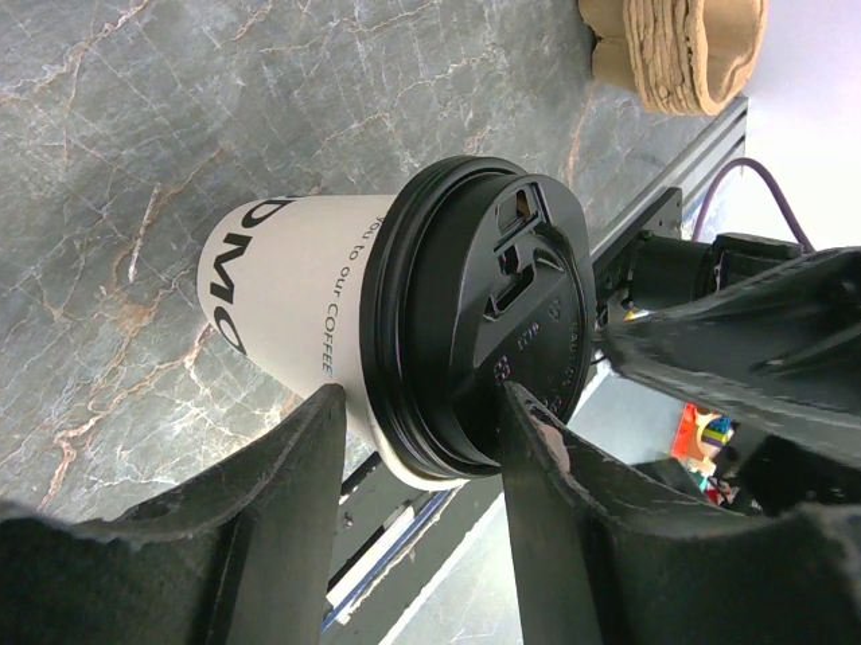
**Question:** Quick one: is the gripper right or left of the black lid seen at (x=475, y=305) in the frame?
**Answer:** left

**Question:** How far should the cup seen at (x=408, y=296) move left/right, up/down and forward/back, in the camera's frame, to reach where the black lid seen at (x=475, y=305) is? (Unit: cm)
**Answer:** right by 1.5, then down by 0.2, then back by 0.0

